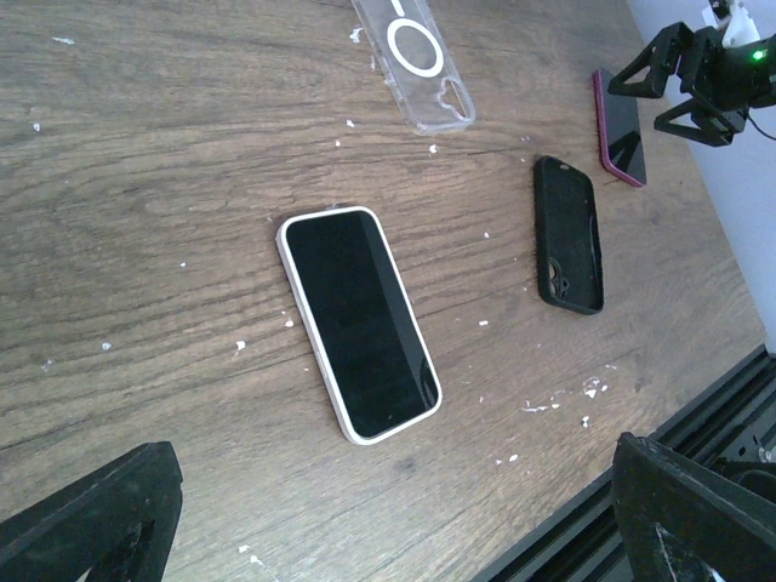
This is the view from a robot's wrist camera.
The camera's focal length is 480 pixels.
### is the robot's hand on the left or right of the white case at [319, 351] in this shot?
Right

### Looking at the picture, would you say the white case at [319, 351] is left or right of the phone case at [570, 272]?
Left

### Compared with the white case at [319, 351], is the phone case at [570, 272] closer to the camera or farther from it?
Farther

